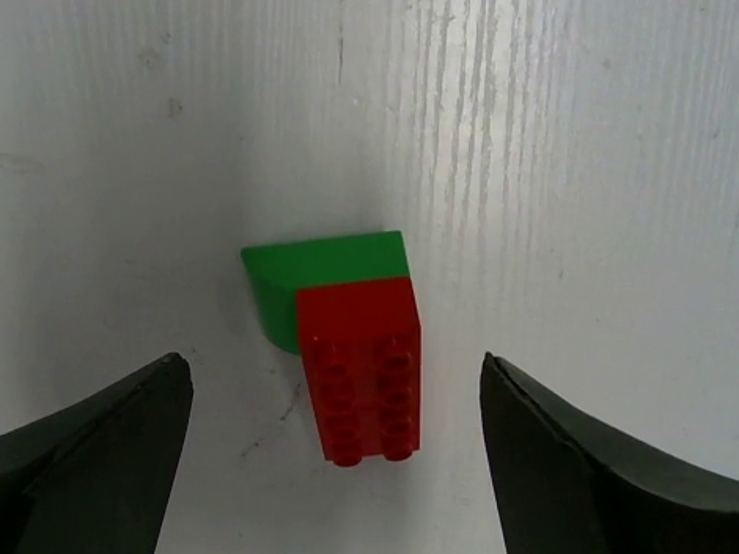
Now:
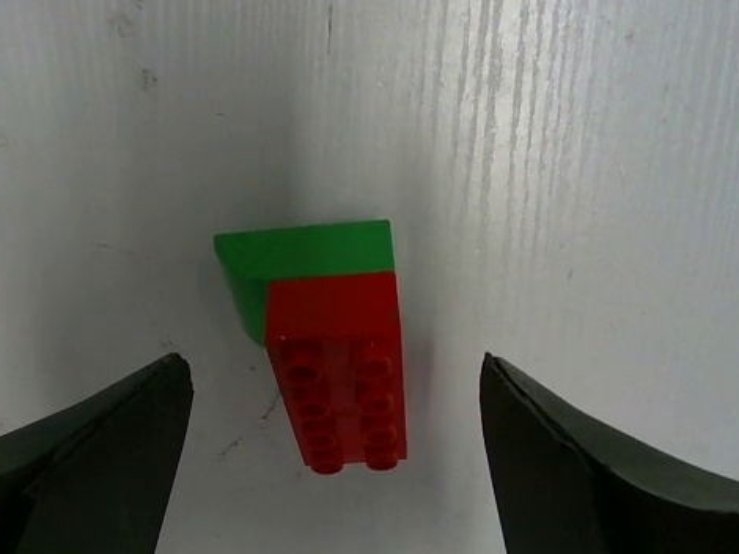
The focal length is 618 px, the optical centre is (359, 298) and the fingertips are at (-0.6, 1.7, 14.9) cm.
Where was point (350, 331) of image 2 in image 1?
[374, 331]
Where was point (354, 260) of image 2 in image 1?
[373, 267]
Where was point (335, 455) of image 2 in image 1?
[356, 448]
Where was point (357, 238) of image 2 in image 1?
[374, 247]
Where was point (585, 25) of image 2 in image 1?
[567, 54]
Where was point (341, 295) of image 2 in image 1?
[365, 299]
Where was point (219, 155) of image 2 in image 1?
[242, 175]
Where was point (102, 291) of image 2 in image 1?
[129, 304]
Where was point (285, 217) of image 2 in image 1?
[306, 231]
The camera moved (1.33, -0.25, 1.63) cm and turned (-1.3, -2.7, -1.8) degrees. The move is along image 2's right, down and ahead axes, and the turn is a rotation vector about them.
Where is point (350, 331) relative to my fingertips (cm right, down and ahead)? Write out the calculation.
Same point in image 1: (374, 331)
Lens distortion: small
Without the rotation = (374, 331) rotated by (1.3, 2.7, 1.8) degrees = (402, 318)
Disparity in x = 402 - 350 = 52 px
Pixels from centre = 402 - 359 = 43 px
Depth = (focal length * move right - pixels from centre * move ahead) / disparity = (618 * 1.33 - 43 * 1.63) / 52 = (821.94 - 70.09) / 52 = 751.85 / 52 = 14.5 cm
Right of the camera = (x - centre x) * depth / focal length = (350 - 359) * 14.5 / 618 = -0.2 cm
Down from the camera = (y - centre y) * depth / focal length = (331 - 298) * 14.5 / 618 = 0.8 cm
Offset = (right, down, depth) - fingertips = (-0.2, 0.8, 14.5) - (-0.6, 1.7, 14.9) = (0.4, -0.9, -0.4) cm
Is that point where the fingertips would close? yes
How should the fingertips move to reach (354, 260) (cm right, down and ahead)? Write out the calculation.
Same point in image 1: (373, 267)
Lens distortion: small
Without the rotation = (373, 267) rotated by (1.3, 2.7, 1.8) degrees = (403, 254)
Disparity in x = 403 - 354 = 49 px
Pixels from centre = 403 - 359 = 44 px
Depth = (focal length * move right - pixels from centre * move ahead) / disparity = (618 * 1.33 - 44 * 1.63) / 49 = (821.94 - 71.72) / 49 = 750.22 / 49 = 15.3 cm
Right of the camera = (x - centre x) * depth / focal length = (354 - 359) * 15.3 / 618 = -0.1 cm
Down from the camera = (y - centre y) * depth / focal length = (260 - 298) * 15.3 / 618 = -0.9 cm
Offset = (right, down, depth) - fingertips = (-0.1, -0.9, 15.3) - (-0.6, 1.7, 14.9) = (0.5, -2.6, 0.4) cm
Is that point where the fingertips would close? no
